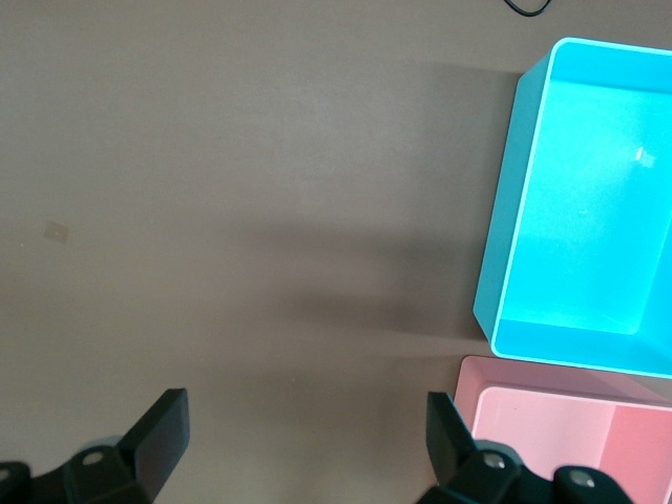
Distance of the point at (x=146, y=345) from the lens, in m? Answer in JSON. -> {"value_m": 0.551}
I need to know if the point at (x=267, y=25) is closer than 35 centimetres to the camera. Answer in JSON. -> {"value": false}
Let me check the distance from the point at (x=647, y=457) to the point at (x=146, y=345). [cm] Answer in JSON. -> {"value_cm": 65.6}
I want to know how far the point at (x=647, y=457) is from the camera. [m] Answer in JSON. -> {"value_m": 0.497}
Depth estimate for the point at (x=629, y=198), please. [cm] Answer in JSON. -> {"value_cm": 49.4}
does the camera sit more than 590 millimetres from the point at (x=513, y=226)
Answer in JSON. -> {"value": false}
